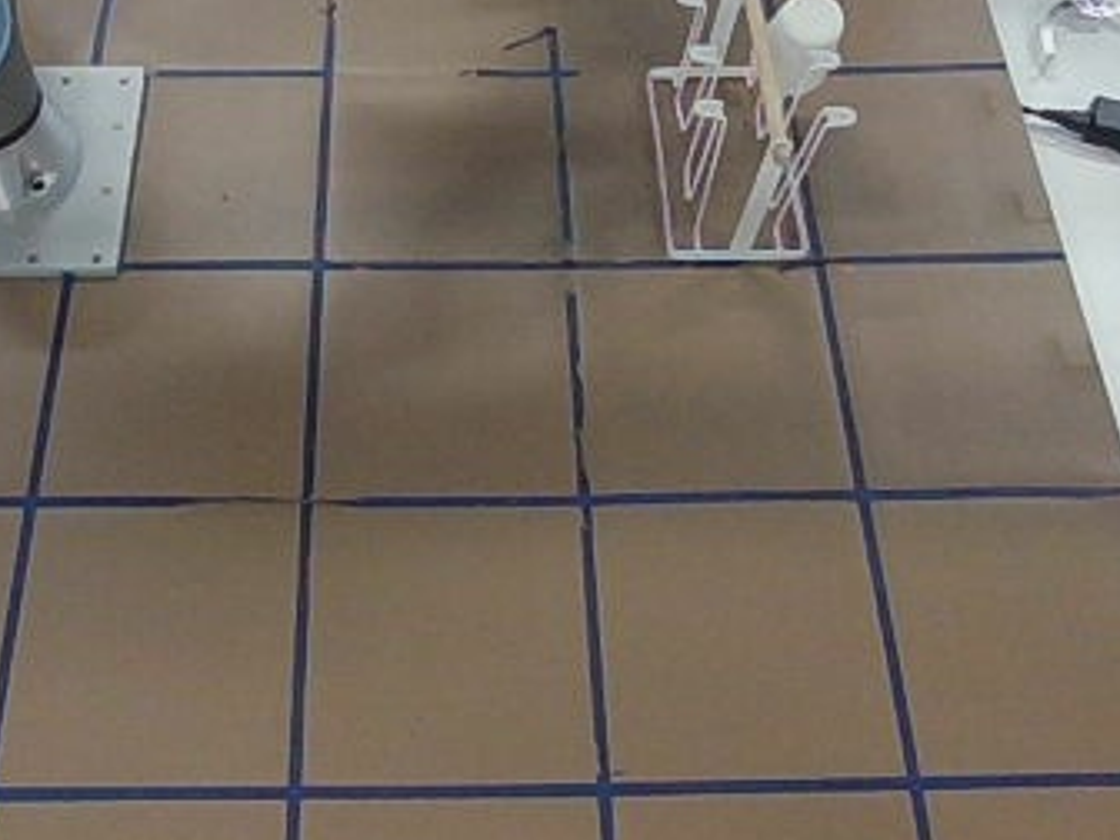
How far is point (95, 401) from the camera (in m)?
1.11
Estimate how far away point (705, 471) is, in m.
1.07
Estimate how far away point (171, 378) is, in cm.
112.2
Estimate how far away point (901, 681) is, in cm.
97.9
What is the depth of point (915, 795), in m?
0.94
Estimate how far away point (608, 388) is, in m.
1.11
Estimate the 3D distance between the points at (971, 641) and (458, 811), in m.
0.43
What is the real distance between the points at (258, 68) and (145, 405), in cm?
40.1
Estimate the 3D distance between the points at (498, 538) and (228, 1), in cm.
67.8
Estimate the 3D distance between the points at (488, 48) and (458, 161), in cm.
15.4
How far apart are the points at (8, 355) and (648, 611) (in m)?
0.62
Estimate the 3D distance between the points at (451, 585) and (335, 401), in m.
0.20
